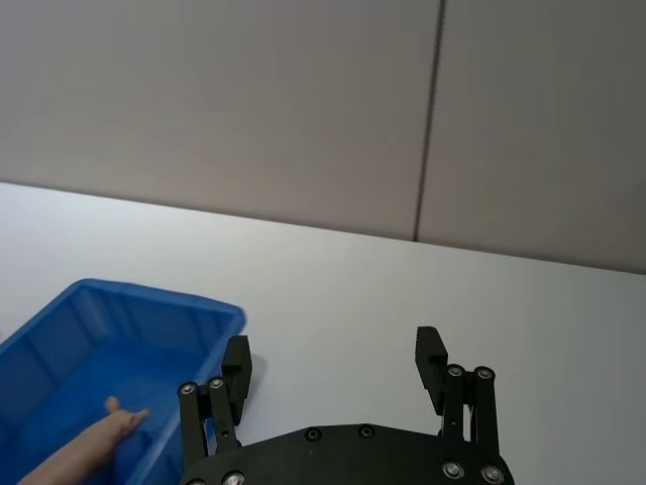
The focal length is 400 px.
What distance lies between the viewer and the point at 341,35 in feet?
1.405

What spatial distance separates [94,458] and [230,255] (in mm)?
293

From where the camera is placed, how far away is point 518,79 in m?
0.399

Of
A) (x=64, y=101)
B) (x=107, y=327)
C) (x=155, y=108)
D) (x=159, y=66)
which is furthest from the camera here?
(x=64, y=101)

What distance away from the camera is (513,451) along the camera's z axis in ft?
0.998

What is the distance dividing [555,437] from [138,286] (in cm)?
37.7

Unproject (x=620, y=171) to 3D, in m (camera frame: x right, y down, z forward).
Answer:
(0.317, -0.076, 0.417)

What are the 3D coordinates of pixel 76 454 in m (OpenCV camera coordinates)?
(-0.161, 0.139, 0.259)

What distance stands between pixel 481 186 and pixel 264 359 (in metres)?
0.318

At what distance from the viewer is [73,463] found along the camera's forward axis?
25.5cm

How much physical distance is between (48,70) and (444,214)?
0.594 m

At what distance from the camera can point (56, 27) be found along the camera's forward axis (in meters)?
0.527

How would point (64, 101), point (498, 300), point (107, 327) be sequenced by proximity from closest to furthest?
point (107, 327) < point (498, 300) < point (64, 101)

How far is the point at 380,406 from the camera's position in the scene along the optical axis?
0.340 m

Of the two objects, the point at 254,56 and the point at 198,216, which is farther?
the point at 198,216

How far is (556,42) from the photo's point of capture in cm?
37.3

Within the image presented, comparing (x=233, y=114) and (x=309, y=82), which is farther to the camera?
(x=233, y=114)

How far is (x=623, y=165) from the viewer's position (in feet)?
1.354

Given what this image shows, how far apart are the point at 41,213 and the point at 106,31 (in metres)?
0.304

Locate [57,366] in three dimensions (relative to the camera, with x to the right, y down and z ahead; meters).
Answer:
(-0.238, 0.111, 0.355)

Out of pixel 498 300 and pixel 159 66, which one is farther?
pixel 159 66

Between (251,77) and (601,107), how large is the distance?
381 millimetres

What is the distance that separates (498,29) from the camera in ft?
1.252
